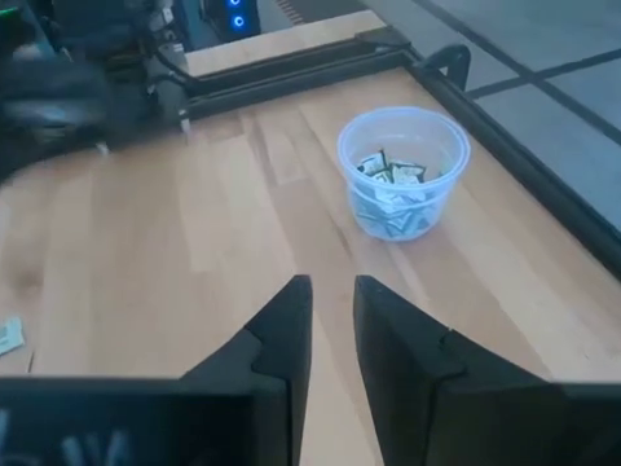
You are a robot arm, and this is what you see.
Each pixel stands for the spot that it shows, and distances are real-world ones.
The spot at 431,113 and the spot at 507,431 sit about 36 cm from each other.
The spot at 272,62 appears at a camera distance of 59 cm.
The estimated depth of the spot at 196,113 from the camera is 54 cm.
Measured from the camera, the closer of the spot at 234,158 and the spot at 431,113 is the spot at 431,113.
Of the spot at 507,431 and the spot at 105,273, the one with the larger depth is the spot at 105,273.
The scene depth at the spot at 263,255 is 39 cm.
